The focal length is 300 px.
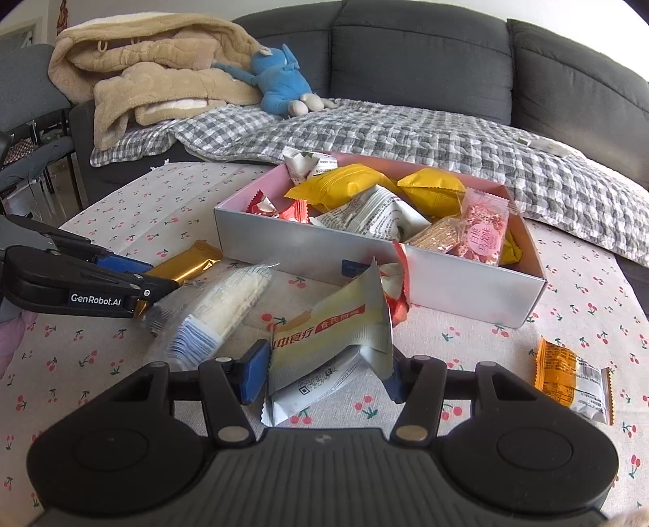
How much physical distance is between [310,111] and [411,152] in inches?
14.90

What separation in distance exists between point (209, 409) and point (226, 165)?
0.478 metres

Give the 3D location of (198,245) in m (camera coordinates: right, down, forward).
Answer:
(-0.109, -0.027, 0.252)

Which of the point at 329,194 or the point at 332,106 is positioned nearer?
the point at 329,194

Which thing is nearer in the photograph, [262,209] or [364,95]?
[262,209]

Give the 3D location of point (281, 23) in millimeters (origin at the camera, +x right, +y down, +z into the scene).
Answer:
(-144, -912, 800)

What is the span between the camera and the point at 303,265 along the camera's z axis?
222mm

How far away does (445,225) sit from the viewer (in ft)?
0.664

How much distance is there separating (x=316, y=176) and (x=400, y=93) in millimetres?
648

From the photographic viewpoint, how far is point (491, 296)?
177mm

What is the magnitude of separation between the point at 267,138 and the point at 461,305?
40.6 centimetres

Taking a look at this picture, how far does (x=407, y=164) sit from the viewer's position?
0.329m

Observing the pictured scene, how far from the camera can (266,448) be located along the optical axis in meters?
0.052

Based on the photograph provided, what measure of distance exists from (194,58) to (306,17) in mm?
430

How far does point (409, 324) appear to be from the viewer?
19.1 cm

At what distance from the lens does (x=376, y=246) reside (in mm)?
189

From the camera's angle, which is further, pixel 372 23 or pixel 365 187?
pixel 372 23

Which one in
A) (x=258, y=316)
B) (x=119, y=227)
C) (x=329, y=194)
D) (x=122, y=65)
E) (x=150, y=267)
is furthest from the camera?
(x=122, y=65)

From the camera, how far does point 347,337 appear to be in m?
0.119

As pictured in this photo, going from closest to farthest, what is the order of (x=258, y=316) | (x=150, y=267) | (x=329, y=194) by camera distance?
(x=258, y=316), (x=150, y=267), (x=329, y=194)

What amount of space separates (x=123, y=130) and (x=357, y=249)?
77.0 cm

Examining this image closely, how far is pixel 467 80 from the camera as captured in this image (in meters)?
0.645

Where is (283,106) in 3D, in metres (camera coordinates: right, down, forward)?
(-0.092, -0.412, 0.648)
